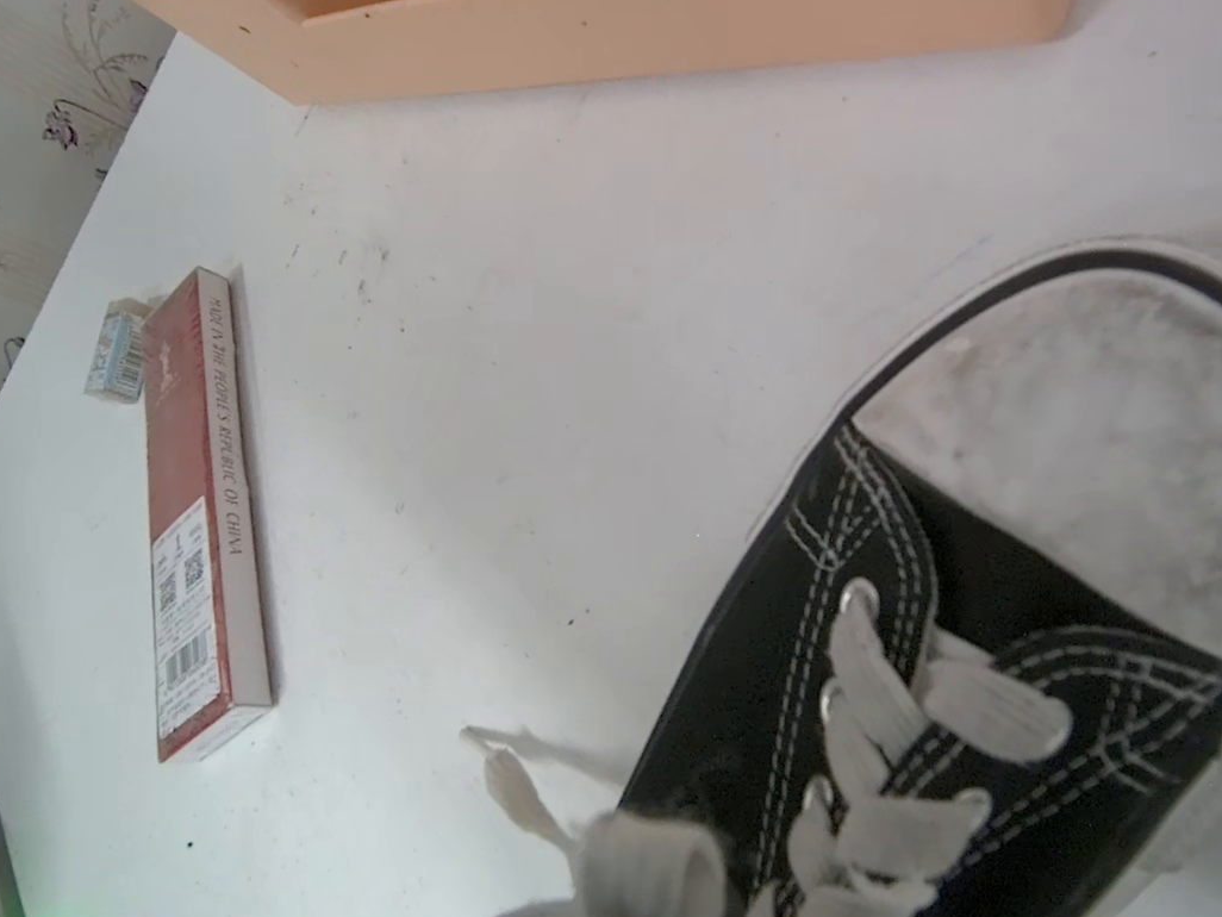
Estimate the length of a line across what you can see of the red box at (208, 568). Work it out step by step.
Real span ≈ 19.1 cm
Edge pixels: (198, 269), (215, 748)
Span in the image = √((215 − 198)² + (748 − 269)²) = 479 px
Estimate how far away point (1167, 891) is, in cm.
13.6
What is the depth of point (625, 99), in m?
0.248
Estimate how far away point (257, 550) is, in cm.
30.4
